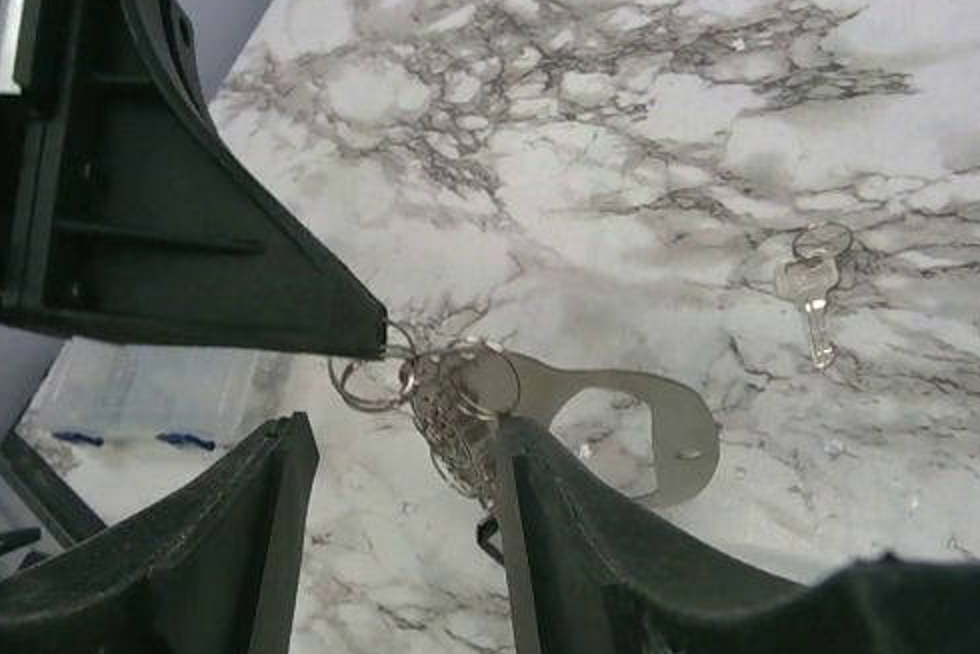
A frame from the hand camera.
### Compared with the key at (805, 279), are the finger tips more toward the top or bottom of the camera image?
The finger tips are closer to the bottom edge than the key at (805, 279).

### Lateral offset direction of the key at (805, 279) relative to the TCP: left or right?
Right, that's it.

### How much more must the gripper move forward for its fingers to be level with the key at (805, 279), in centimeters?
14.6cm forward.

